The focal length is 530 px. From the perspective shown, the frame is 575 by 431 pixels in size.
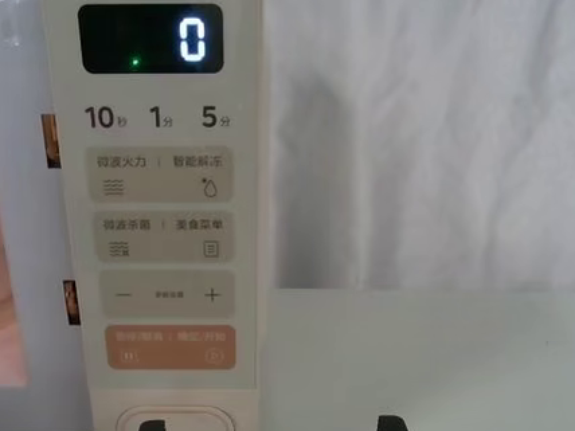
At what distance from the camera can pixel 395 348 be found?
416 millimetres

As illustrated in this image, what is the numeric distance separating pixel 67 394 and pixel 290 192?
1.255 ft

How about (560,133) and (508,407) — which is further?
(560,133)

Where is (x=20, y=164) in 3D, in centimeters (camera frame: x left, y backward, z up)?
(10.7, -20.7, 2.1)

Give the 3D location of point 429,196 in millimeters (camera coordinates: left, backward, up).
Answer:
(-153, -592, 19)

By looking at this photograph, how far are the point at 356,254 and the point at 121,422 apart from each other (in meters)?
0.403

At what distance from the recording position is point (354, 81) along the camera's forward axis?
55.6 centimetres

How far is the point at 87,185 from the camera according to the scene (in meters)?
0.211

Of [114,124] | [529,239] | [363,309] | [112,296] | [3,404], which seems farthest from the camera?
[529,239]

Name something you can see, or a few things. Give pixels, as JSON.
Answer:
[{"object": "button", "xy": [173, 427]}]

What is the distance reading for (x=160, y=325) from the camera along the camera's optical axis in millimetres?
231

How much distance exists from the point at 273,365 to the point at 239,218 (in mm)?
194

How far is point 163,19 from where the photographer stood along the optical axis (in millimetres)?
196

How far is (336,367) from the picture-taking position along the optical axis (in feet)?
1.267

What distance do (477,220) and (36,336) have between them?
0.493 m

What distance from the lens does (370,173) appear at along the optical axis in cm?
58.4

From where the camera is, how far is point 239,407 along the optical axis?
248 millimetres

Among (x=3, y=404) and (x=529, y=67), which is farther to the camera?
(x=529, y=67)
